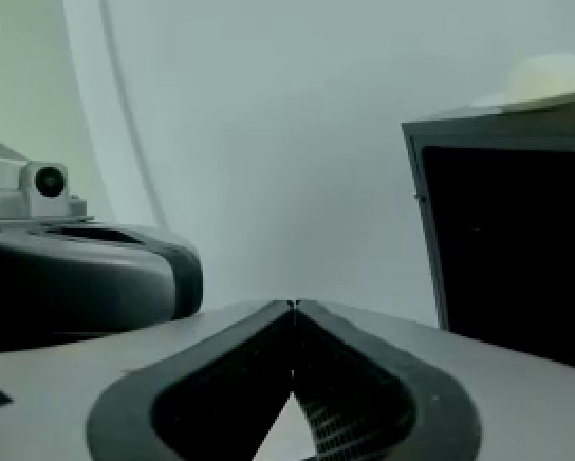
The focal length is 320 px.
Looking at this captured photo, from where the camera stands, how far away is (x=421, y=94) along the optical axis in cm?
70.4

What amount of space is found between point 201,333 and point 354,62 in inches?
29.12

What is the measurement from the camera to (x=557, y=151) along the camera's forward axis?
20.9cm

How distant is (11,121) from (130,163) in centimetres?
41.4

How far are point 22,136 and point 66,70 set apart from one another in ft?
0.733

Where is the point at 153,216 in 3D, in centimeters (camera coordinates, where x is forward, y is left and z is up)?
(73.4, 31.8, 2.4)

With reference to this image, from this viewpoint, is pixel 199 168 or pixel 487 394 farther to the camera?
pixel 199 168

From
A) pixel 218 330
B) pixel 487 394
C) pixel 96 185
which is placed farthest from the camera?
pixel 96 185

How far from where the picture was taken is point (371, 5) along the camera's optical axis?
0.633 m

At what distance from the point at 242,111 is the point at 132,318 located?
0.663 m

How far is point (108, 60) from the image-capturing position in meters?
0.625

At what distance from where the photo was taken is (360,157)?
73.5 cm

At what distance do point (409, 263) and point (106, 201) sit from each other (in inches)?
31.33

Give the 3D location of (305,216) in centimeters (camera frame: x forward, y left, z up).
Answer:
(76.3, -4.3, 3.2)

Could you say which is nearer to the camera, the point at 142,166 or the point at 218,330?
the point at 218,330

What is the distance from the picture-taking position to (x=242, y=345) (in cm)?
8.7

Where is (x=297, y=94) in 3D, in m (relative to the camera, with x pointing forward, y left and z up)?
(0.681, -0.021, 0.309)

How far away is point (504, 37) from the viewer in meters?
0.630

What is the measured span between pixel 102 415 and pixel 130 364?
0.060 feet

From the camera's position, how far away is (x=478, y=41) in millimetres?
660

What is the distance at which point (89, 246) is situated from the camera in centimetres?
8.7

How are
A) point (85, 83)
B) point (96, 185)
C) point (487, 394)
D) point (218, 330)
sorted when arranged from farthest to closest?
point (96, 185) > point (85, 83) > point (218, 330) > point (487, 394)

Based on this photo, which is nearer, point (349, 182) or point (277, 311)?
point (277, 311)
